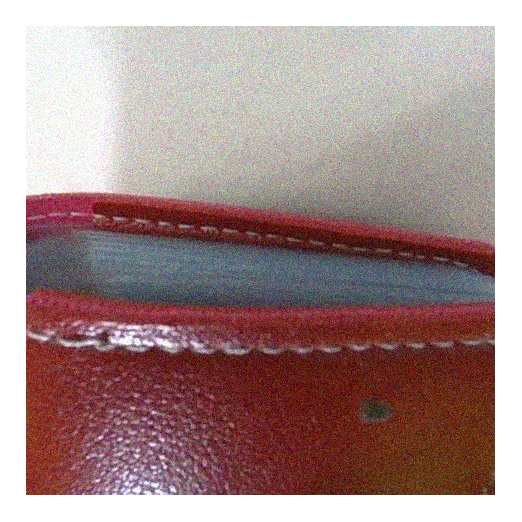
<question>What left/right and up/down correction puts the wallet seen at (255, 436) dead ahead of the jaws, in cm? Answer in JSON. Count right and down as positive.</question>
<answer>{"right_cm": 0.2, "down_cm": -3.6}</answer>
